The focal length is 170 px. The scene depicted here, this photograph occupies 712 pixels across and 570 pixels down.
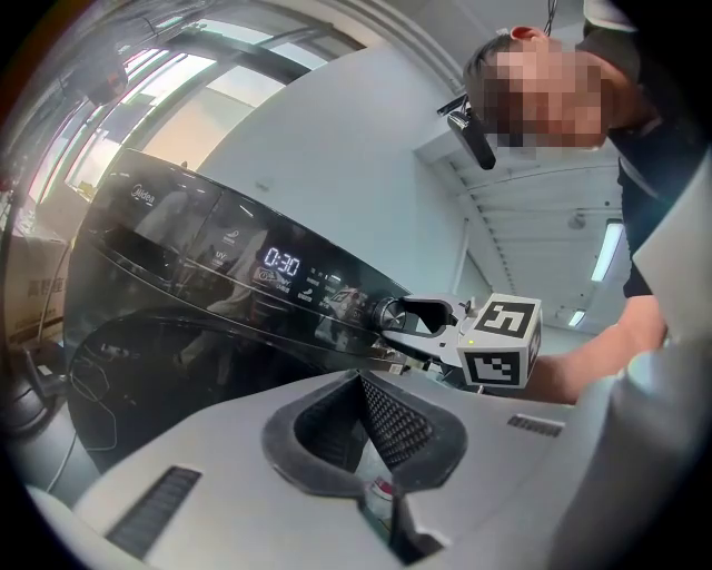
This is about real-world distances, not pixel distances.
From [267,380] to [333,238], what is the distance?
963 mm

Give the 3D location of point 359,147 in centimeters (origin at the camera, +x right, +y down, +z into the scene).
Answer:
(3.3, -105.7, 105.7)

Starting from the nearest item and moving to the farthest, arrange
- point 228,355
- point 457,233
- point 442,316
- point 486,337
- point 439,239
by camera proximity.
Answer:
point 486,337 → point 228,355 → point 442,316 → point 439,239 → point 457,233

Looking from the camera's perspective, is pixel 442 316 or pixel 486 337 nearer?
pixel 486 337

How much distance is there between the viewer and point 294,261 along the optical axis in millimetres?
195

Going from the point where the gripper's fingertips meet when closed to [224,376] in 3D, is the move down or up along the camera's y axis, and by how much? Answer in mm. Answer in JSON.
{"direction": "down", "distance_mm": 45}

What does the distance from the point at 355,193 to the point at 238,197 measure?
3.541 feet

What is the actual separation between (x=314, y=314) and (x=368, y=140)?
149.6cm

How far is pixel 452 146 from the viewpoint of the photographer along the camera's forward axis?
1110 millimetres

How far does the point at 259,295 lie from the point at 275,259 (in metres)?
0.045

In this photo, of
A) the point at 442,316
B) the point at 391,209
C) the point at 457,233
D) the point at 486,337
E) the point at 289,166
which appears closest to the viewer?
the point at 486,337

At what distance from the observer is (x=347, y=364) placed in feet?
0.740

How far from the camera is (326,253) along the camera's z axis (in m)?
0.215

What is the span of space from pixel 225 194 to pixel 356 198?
1.077 metres

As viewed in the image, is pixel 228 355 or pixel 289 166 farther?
pixel 289 166

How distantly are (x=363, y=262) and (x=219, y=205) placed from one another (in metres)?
0.199

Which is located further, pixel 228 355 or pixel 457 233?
pixel 457 233

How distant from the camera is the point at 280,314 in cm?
18.3

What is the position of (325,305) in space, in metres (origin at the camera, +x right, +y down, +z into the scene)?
(-0.039, 0.025, 0.216)

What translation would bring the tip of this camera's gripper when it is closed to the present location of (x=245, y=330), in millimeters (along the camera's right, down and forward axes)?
(-121, -9, 42)

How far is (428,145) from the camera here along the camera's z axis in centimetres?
121.0

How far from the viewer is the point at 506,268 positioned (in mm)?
2644

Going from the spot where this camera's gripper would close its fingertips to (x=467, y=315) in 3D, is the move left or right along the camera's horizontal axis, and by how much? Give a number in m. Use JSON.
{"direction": "right", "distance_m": 0.126}

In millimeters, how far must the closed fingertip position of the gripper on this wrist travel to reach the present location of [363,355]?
151

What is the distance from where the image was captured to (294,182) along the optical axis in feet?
2.858

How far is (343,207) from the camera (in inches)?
41.11

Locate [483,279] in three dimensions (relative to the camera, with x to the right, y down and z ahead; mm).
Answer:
(2405, -128, 2714)
